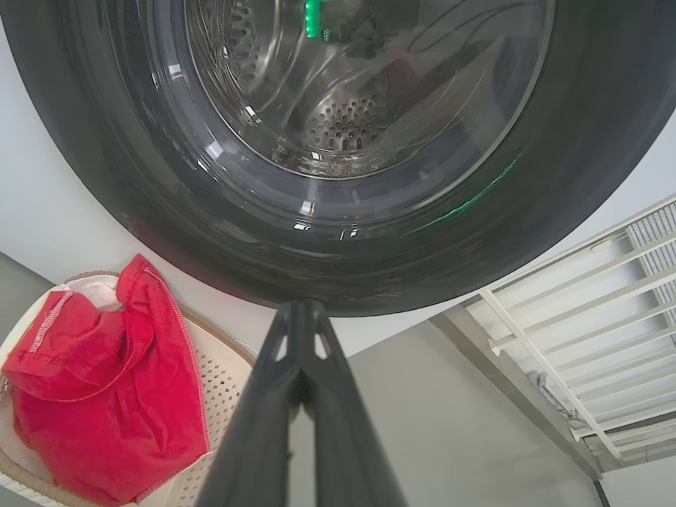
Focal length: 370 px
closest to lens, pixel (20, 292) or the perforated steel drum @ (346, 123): The perforated steel drum @ (346, 123)
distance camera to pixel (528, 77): 11.5 in
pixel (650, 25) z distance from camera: 9.6 in
